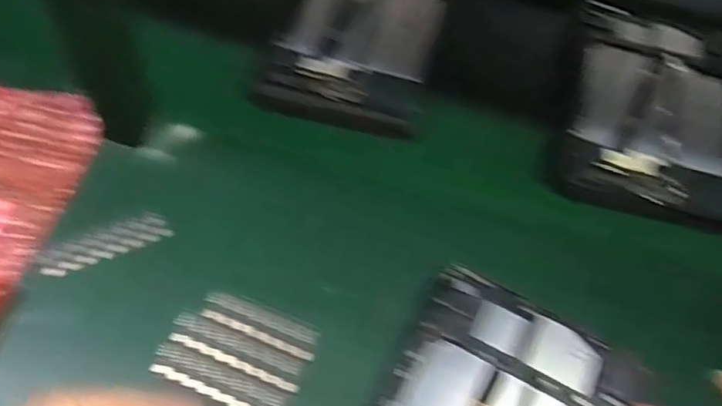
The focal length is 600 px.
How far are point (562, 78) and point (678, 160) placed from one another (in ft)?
0.41

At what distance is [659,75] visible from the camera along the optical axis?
0.56 m

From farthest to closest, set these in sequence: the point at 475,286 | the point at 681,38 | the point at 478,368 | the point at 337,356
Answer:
1. the point at 681,38
2. the point at 337,356
3. the point at 475,286
4. the point at 478,368

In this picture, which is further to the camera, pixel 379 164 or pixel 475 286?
pixel 379 164

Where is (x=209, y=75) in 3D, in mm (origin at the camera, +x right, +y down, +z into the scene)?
(-163, -138, 636)

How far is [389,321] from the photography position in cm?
54.3

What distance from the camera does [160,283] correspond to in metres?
0.61

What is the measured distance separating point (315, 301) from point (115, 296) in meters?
0.20

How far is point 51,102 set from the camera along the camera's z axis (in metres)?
0.51

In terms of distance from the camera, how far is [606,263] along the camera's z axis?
566 millimetres

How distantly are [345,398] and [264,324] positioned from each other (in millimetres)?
137

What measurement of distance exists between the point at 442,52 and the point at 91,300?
1.417 feet

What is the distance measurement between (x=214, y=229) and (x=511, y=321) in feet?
1.09

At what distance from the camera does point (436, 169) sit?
1.881 feet

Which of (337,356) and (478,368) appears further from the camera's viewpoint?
(337,356)

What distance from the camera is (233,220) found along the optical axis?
2.052ft

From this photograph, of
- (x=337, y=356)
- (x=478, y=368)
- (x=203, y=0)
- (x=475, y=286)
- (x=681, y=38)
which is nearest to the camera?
(x=478, y=368)

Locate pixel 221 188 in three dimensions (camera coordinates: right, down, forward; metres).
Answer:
(-0.149, -0.016, 0.631)

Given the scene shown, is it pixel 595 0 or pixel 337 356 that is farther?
pixel 595 0

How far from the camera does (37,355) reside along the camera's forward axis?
54.9 centimetres

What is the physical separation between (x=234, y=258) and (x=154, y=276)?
84 mm

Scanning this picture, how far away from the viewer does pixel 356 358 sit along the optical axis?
1.773ft

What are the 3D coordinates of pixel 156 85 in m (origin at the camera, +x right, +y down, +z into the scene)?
(-0.220, -0.126, 0.634)
